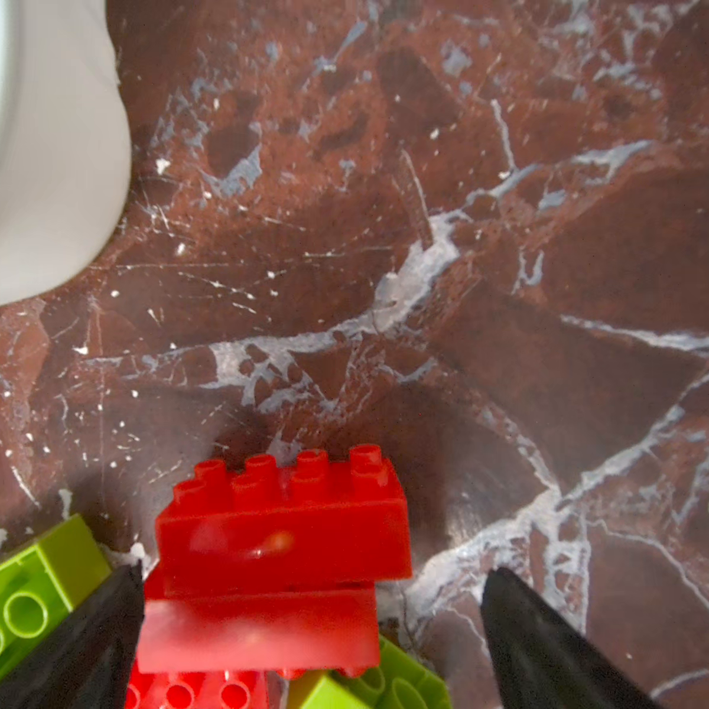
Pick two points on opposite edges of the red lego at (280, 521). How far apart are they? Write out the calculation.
Actual span ≈ 6.3 cm
Opposite edges: (156, 534), (406, 509)
Apparent span = √((406 − 156)² + (534 − 509)²) = 251 px
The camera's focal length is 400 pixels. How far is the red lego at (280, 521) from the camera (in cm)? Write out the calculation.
Depth = focal length × actual span / apparent span = 400 × 6.3 / 251 = 10.0 cm
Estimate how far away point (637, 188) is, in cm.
11.7
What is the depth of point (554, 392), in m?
0.12
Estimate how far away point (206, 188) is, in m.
0.12
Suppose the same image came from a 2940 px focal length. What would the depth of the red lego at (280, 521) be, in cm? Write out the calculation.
Depth = focal length × actual span / apparent span = 2940 × 6.3 / 251 = 73.8 cm
